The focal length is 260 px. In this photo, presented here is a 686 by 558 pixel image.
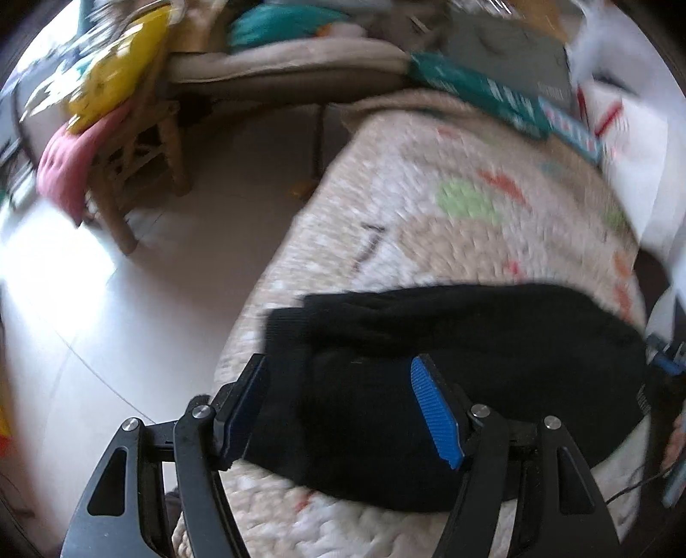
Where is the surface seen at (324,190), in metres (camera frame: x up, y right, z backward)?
(0.118, -0.020, -0.303)

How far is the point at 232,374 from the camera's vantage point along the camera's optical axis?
0.187 meters

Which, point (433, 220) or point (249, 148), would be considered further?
point (249, 148)

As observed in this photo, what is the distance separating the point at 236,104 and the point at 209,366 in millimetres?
1258

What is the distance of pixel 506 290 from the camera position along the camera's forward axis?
19.9cm

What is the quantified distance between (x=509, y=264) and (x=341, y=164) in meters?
0.244

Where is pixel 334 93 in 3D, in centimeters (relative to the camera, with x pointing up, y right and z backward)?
(36.8, -1.3, -40.0)

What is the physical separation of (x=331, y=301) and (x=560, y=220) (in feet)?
1.348

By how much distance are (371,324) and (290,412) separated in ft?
0.246

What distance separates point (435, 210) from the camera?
9.83 inches

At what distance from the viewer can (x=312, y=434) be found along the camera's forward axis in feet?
0.444

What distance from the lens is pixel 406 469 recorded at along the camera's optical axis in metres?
0.125

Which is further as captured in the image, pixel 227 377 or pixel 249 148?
pixel 249 148

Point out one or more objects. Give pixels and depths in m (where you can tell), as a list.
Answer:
- quilted bedspread (428, 240): 0.228 m
- black pants (450, 339): 0.174 m
- teal box (480, 98): 0.363 m
- pale floor (142, 300): 0.487 m
- wooden chair (128, 141)

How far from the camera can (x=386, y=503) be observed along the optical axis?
11.7 cm

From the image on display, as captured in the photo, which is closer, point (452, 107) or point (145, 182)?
point (452, 107)

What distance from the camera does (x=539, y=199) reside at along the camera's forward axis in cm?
32.4

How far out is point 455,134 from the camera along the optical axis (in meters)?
0.365
